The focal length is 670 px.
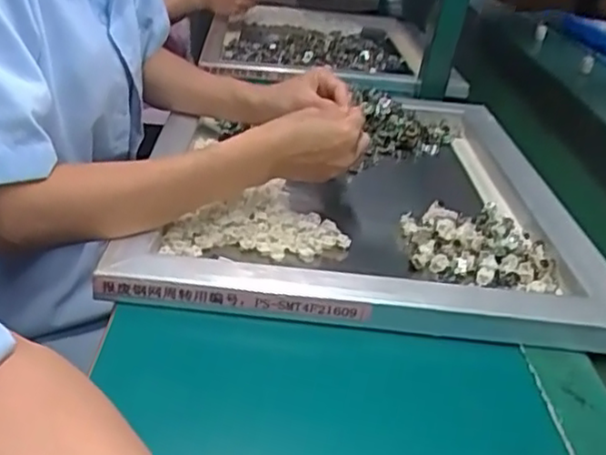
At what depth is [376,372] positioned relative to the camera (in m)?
0.53

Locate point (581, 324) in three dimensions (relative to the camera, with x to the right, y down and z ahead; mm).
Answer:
(205, 72, 527)

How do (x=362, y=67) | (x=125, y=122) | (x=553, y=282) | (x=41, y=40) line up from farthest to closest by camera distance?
(x=362, y=67) → (x=125, y=122) → (x=553, y=282) → (x=41, y=40)

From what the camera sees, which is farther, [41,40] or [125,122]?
[125,122]

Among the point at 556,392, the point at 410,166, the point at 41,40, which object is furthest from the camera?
the point at 410,166

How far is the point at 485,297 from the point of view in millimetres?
537

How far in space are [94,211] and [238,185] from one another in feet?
0.45

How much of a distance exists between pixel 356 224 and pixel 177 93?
30.0cm

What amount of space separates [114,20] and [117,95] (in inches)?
3.05

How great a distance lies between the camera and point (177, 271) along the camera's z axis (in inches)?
20.10

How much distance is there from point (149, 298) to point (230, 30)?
1065 millimetres

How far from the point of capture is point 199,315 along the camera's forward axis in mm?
516

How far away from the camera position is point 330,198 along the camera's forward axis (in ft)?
2.42

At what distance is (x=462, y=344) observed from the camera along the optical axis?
0.53 metres

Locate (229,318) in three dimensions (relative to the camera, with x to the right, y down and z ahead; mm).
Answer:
(-57, 71, 518)

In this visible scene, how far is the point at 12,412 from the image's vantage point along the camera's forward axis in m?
0.27

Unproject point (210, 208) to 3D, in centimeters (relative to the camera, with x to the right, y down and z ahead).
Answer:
(-8.6, -1.7, 62.0)

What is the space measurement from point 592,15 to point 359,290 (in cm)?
136.2

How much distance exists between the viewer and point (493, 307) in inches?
20.79

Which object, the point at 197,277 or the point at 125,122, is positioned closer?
the point at 197,277

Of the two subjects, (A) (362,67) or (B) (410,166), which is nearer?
(B) (410,166)

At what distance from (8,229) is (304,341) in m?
0.25

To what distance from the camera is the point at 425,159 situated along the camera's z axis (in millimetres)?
881
